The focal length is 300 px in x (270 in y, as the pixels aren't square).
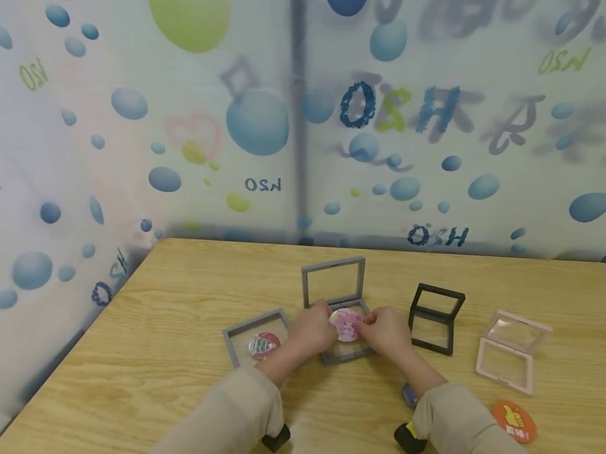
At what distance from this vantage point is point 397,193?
2.064ft

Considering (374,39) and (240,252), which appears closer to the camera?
(374,39)

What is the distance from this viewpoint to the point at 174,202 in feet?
2.233

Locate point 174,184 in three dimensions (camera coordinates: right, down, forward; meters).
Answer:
(-0.284, -0.105, 0.655)

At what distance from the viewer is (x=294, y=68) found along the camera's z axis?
1.588 ft

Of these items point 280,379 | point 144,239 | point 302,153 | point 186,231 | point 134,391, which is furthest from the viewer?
point 186,231

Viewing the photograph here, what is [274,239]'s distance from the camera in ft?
2.415

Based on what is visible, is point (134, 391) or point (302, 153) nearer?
point (134, 391)

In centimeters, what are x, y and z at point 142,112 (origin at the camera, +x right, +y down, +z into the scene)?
(-30.0, -23.8, 54.9)

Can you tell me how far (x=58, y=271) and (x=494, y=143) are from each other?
77.1cm

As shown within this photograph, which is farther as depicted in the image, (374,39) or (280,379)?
(374,39)

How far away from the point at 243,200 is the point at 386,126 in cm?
33.8

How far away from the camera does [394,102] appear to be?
20.41 inches

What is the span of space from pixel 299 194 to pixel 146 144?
330 millimetres

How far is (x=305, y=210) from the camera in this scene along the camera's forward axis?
67.8 cm

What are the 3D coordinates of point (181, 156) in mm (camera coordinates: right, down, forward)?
(-252, -163, 616)

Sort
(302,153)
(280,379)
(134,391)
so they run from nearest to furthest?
(280,379) → (134,391) → (302,153)

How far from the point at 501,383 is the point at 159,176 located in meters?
0.723

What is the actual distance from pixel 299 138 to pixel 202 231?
0.356 m

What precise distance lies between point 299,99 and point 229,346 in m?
0.468

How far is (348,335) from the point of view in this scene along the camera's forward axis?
0.486 meters

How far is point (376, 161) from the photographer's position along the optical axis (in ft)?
1.936

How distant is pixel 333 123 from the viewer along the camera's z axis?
0.549 metres
